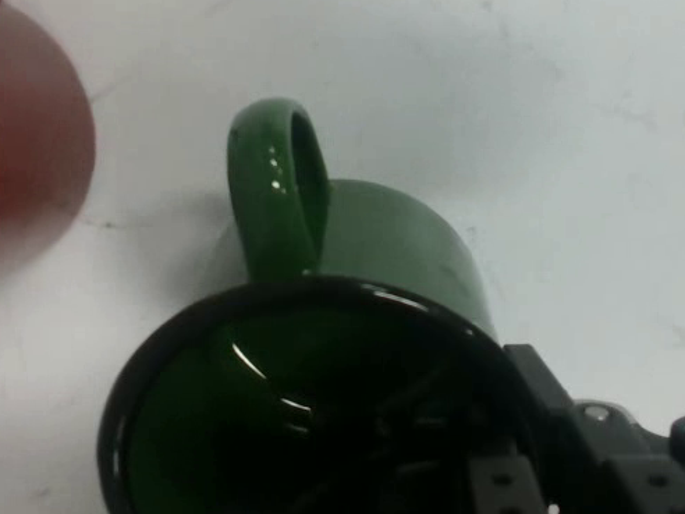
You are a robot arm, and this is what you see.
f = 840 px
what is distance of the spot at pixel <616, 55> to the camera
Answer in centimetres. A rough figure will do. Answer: Approx. 26 centimetres
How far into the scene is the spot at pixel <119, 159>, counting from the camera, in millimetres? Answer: Approx. 270 millimetres
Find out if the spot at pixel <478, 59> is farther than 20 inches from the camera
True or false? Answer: False
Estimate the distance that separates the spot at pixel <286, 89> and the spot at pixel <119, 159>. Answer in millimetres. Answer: Approx. 58 millimetres
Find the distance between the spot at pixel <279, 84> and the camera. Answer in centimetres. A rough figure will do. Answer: Approx. 26 centimetres
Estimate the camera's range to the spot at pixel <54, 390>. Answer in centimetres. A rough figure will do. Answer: Approx. 28 centimetres
